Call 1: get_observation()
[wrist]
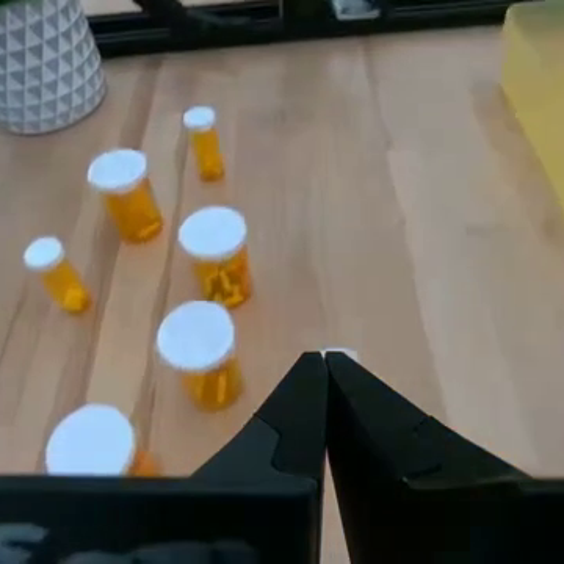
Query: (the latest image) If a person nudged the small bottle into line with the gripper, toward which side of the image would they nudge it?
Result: Right.
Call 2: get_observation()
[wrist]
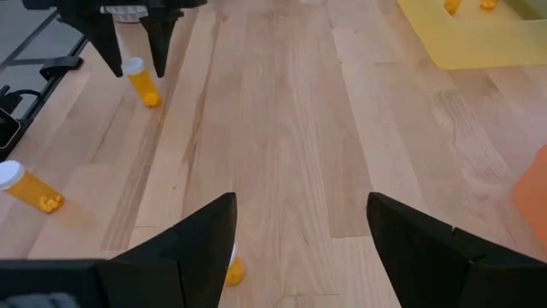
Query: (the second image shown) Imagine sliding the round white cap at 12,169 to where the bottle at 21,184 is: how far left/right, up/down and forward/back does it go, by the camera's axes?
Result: Right 0.3 centimeters, down 1.3 centimeters and forward 0.5 centimeters.
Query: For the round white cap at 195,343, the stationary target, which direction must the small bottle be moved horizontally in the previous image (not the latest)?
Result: Right.
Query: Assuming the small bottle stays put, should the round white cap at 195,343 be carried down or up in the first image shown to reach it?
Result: Up.
